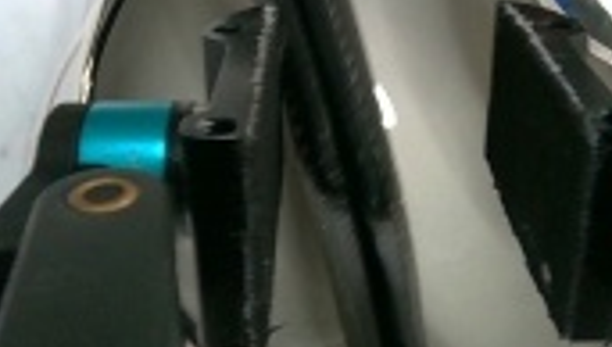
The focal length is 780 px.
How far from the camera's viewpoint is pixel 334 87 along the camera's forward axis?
4.41 inches

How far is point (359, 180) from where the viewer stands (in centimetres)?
11.3

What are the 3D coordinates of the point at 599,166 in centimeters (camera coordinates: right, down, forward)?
(3.2, -0.1, 8.3)

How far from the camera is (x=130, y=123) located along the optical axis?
88 mm

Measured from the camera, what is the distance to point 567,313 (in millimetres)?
93

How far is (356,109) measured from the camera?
0.113 meters

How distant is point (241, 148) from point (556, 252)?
4.1 cm

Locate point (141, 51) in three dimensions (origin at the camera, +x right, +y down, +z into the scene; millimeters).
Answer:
(-33, -25, 158)

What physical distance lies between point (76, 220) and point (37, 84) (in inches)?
6.55

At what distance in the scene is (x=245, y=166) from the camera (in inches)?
3.22

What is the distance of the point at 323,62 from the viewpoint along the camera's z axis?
0.112 meters

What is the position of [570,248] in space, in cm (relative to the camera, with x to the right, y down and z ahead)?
(3.1, 0.9, 9.0)

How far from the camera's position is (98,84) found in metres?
0.151

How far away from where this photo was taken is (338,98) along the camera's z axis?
113mm
